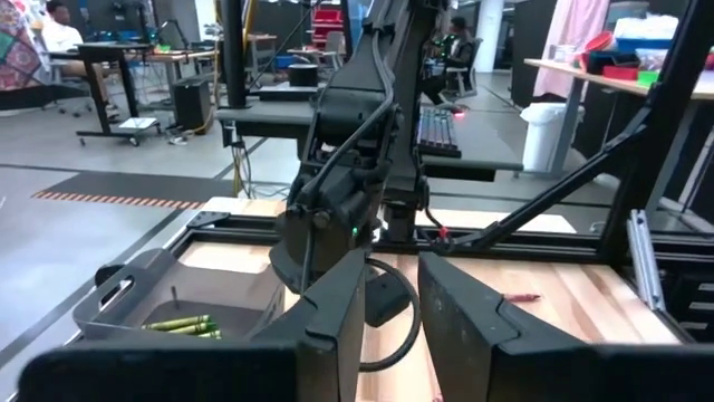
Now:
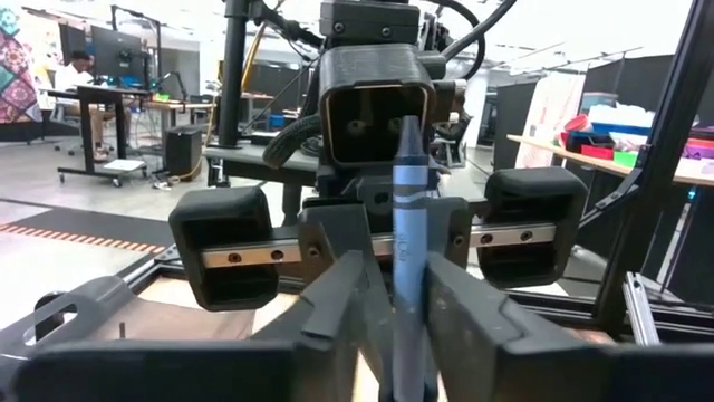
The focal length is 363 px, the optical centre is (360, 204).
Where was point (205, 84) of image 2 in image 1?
[204, 28]
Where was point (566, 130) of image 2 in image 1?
[587, 50]
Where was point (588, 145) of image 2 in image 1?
[611, 66]
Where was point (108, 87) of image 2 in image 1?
[108, 44]
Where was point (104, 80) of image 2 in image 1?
[102, 36]
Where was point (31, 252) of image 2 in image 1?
[70, 216]
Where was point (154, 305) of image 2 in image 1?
[194, 269]
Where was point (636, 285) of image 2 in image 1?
[639, 221]
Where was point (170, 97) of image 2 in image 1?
[171, 48]
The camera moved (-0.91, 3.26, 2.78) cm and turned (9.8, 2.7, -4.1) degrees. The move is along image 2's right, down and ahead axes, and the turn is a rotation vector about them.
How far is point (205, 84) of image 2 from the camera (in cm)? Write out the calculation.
Match in image 1: (204, 28)
Lens distortion: small
Without the rotation = (204, 28) rotated by (-9.8, -2.7, 4.1) degrees = (205, 86)
Shift in y = 86 - 84 = 2 px, too small to triangulate
Depth: about 498.7 cm
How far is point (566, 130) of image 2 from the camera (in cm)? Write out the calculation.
Match in image 1: (587, 50)
Lens distortion: small
Without the rotation = (587, 50) rotated by (-9.8, -2.7, 4.1) degrees = (561, 136)
Shift in y = 136 - 130 = 6 px, too small to triangulate
Depth: about 224.5 cm
